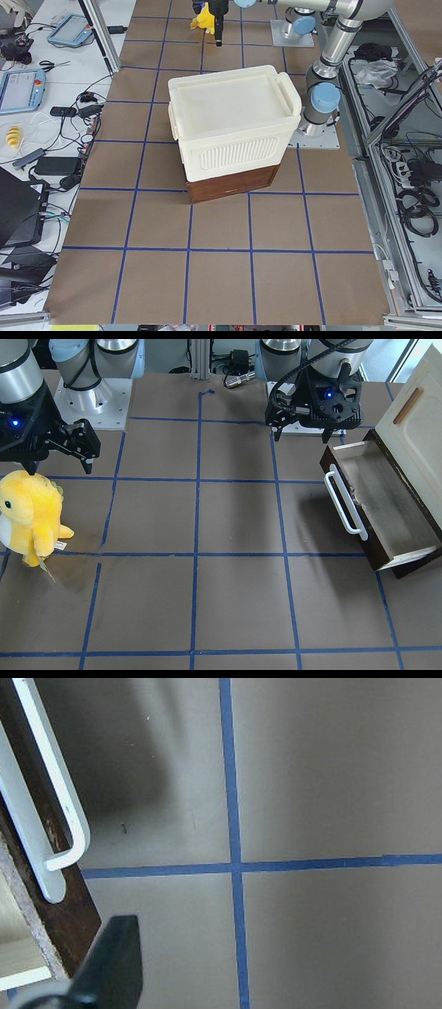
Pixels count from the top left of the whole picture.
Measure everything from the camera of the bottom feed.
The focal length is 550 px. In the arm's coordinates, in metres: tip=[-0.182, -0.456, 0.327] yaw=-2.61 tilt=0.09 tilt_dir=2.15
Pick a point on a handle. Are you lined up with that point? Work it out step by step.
Handle: pixel (9, 738)
Where the gripper would land: (283, 730)
Gap right in the image ≈ -0.163 m
Gap up in the image ≈ 0.025 m
Image right, in the arm's axes = (cos(yaw), sin(yaw)) = (cos(-2.61), sin(-2.61)) = (-0.862, -0.507)
Image up, in the arm's axes = (-sin(yaw), cos(yaw)) = (0.507, -0.862)
Move = gap right · image right + gap up · image up = -0.163 · (-0.862, -0.507) + 0.025 · (0.507, -0.862) = (0.153, 0.061) m
New position = tip + move = (-0.182, -0.456) + (0.153, 0.061) = (-0.029, -0.395) m
Length of the move = √(0.153² + 0.061²) = 0.165 m
Lined up (within 0.02 m)? 0.165 ≥ 0.02, so no
